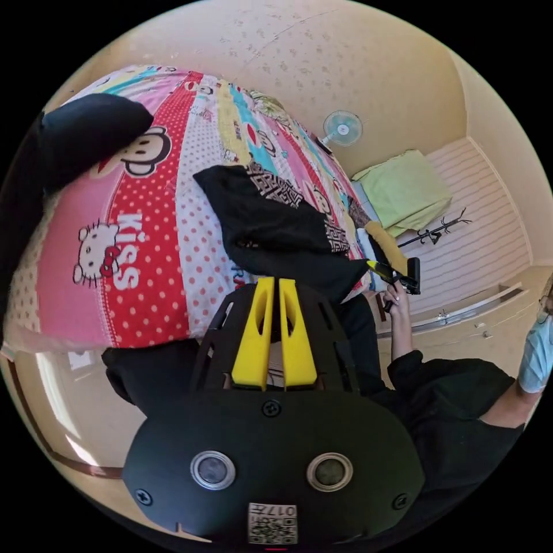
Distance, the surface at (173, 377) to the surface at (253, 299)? around 7.5 inches
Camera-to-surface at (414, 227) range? around 67.5 inches
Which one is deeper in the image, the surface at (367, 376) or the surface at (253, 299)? the surface at (367, 376)
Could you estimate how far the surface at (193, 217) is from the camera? around 9.0 inches
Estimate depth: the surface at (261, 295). around 4.1 inches
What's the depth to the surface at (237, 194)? around 11.5 inches
